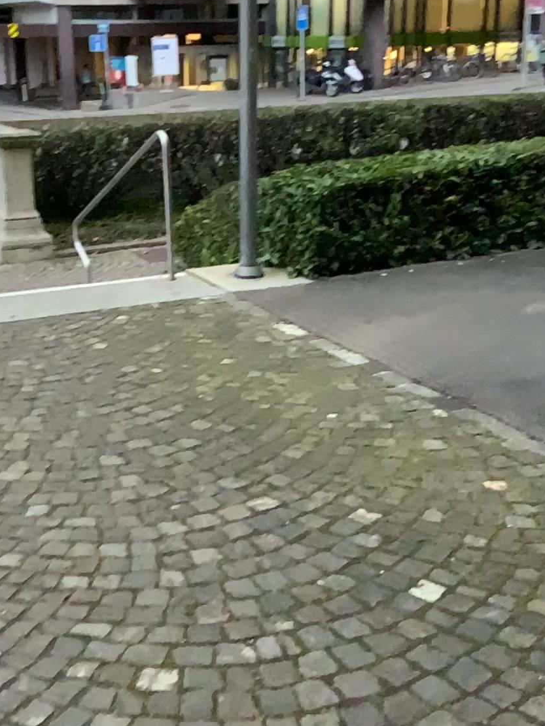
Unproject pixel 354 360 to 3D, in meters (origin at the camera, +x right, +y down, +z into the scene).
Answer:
(0.39, -0.01, 5.02)

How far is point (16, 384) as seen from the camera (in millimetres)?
4666

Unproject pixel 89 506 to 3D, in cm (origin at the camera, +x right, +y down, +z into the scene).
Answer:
(-61, 48, 349)

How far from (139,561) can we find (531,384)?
2.27 metres

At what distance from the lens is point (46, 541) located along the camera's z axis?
10.6 ft

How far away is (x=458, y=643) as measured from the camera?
2.71 metres

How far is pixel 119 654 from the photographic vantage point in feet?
8.67

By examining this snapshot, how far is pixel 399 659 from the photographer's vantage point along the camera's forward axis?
2.64 metres

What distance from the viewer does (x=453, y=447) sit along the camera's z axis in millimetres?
3989

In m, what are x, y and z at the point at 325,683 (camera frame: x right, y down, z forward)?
(0.13, 0.77, 2.53)

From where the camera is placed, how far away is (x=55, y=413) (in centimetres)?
434

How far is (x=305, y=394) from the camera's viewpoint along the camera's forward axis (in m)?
4.58

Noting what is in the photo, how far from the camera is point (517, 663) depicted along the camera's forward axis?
262 centimetres
